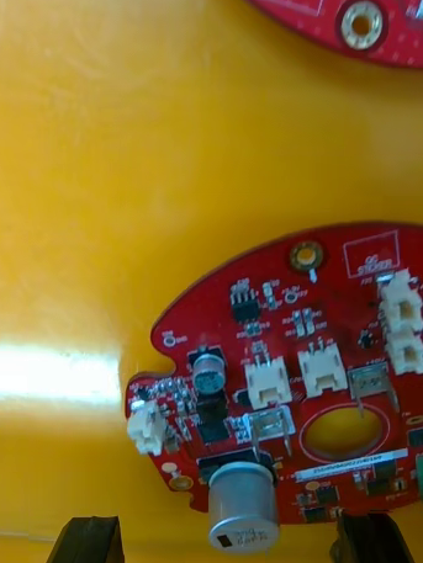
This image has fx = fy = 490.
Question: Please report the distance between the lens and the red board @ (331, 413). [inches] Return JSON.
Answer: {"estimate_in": 4.3}

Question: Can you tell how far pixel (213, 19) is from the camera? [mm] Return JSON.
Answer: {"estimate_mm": 86}

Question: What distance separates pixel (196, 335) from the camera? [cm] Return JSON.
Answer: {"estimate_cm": 9.5}

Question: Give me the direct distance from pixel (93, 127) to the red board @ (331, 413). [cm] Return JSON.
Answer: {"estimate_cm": 8.0}

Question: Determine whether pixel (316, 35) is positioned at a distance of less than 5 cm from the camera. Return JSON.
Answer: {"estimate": false}

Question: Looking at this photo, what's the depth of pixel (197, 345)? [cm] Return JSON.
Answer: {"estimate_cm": 9.6}

